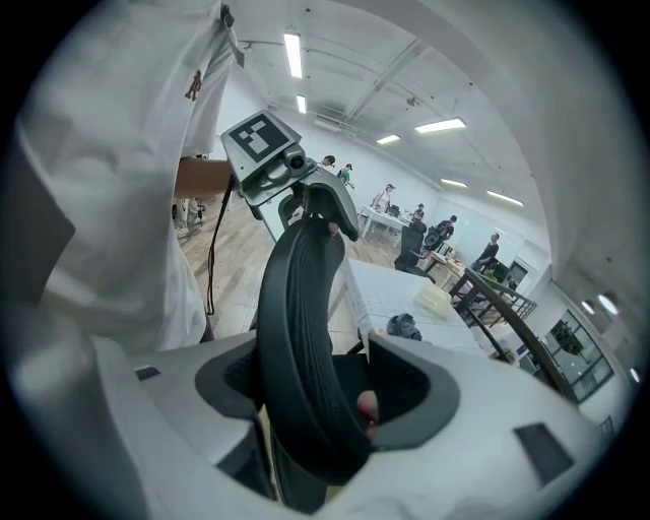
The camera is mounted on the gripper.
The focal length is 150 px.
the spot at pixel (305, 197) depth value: 0.8 feet
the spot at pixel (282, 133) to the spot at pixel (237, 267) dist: 5.9 feet
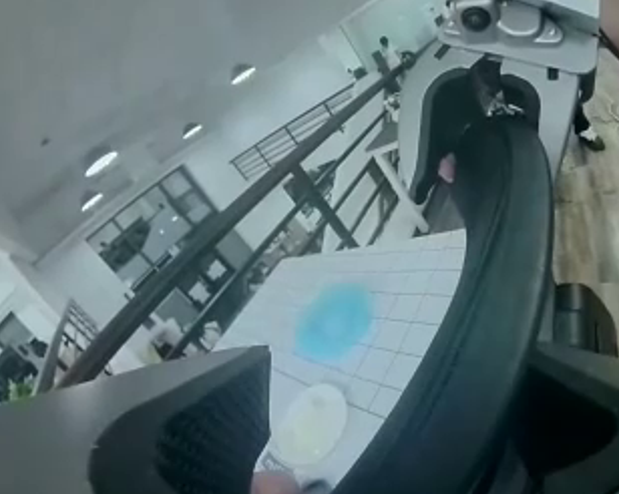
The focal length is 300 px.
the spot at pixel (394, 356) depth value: 1.8 feet
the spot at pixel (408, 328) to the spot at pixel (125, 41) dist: 14.6 feet
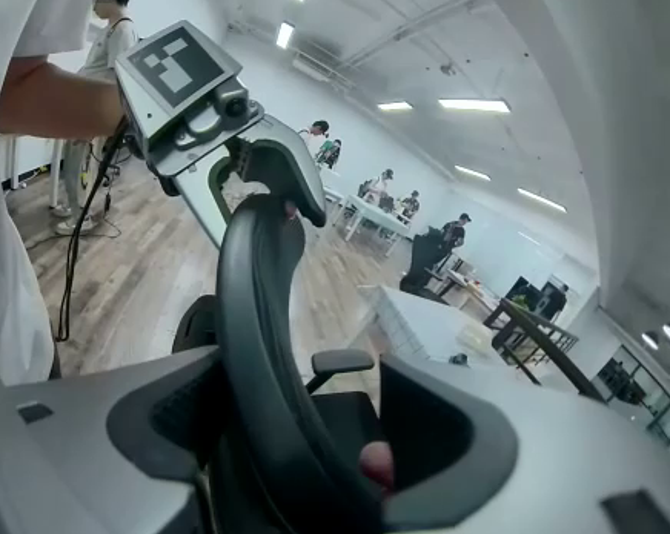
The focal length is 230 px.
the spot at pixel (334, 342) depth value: 6.1 feet
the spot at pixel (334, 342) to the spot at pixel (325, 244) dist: 6.5 feet
